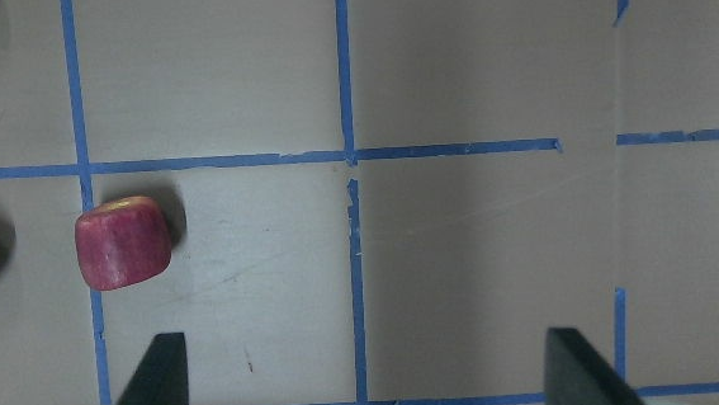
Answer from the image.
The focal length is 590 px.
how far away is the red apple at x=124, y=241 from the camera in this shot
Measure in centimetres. About 46.9 cm.
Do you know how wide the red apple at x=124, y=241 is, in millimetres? About 75 mm.
